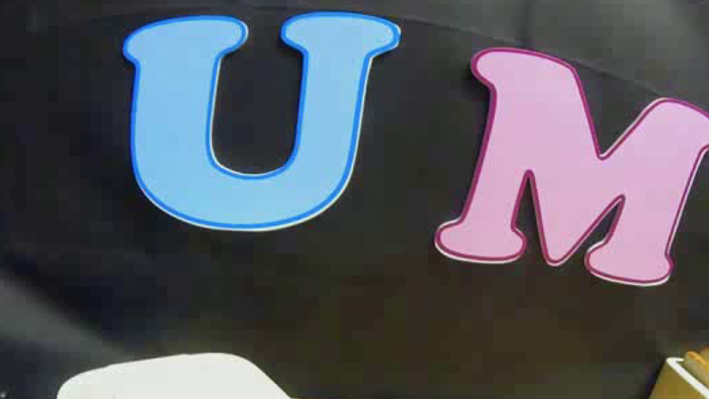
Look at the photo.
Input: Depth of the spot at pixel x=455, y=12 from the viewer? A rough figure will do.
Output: about 459 millimetres
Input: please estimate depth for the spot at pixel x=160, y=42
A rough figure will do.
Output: about 482 millimetres
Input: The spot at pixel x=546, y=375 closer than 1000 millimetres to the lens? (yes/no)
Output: yes
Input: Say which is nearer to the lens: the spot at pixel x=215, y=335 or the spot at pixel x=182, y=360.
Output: the spot at pixel x=182, y=360
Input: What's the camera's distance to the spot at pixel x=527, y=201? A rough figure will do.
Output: about 498 millimetres
